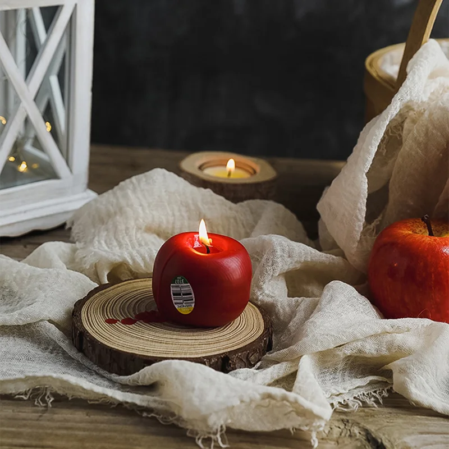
[request] What's the physical length of the wooden tree slice coaster at 161,335? Answer in a sentence.
[reply] End to end, the wooden tree slice coaster at 161,335 spans about 14.5 centimeters.
[request] Would you mind estimating how wide the apple-shaped wax candle at 202,278 is? Answer in a sentence.
[reply] The apple-shaped wax candle at 202,278 measures 7.3 centimeters across.
